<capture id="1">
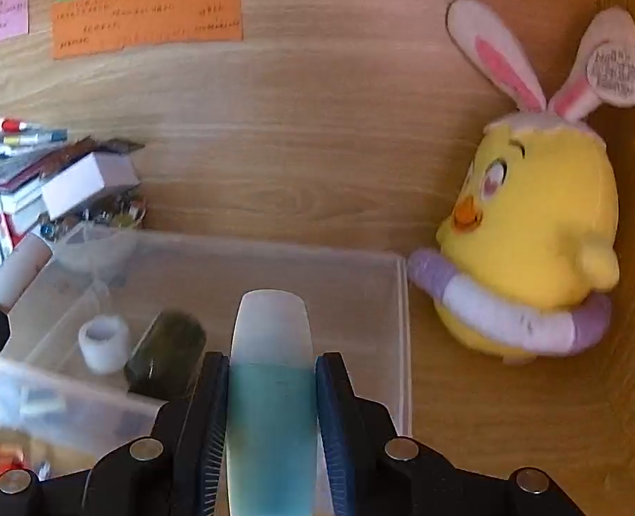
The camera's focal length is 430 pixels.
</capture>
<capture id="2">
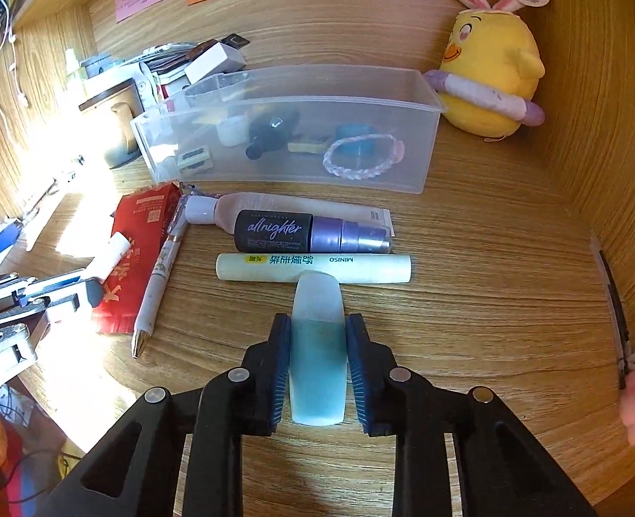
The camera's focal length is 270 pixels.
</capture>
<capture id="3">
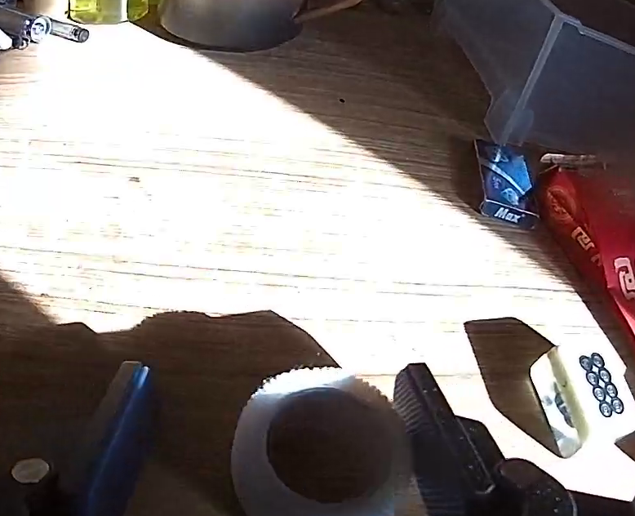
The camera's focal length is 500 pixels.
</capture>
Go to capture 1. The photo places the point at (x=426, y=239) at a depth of 0.418 metres.
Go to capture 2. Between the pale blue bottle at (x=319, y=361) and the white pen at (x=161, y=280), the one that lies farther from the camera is the white pen.
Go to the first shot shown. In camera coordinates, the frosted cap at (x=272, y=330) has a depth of 0.123 metres.
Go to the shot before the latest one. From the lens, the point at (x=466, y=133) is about 0.284 metres away.
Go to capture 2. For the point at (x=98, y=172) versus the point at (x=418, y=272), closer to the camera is the point at (x=418, y=272).
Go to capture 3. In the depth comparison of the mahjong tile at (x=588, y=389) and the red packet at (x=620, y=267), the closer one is the mahjong tile.
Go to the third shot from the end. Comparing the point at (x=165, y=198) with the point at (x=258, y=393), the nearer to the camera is the point at (x=258, y=393).
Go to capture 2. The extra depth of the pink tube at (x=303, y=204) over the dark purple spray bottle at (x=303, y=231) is 0.036 metres.
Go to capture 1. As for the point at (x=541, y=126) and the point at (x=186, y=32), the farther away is the point at (x=186, y=32).
